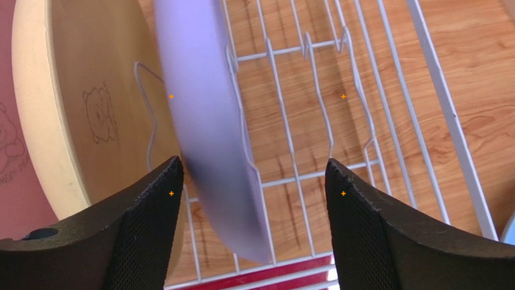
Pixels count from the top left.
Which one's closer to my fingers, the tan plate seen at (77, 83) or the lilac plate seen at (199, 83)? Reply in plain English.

Comparing the tan plate seen at (77, 83) with the lilac plate seen at (199, 83), the fingertips are nearer to the lilac plate.

